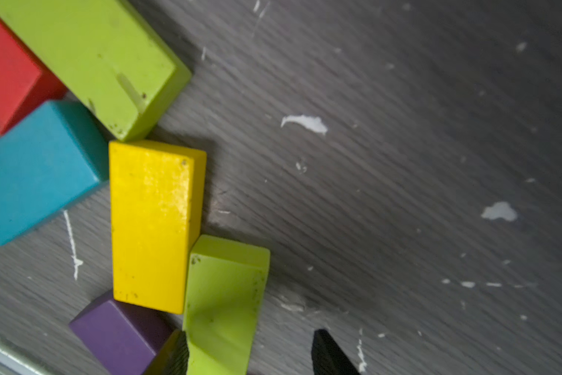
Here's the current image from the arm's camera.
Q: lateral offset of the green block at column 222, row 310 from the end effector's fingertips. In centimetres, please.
1.3 centimetres left.
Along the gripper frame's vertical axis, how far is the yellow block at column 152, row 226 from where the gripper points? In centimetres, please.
4.1 centimetres up.
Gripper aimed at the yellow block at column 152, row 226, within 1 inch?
No.
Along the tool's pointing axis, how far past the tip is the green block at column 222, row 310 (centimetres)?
0.6 centimetres.
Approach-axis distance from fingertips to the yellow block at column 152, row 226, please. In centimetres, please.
1.2 centimetres.
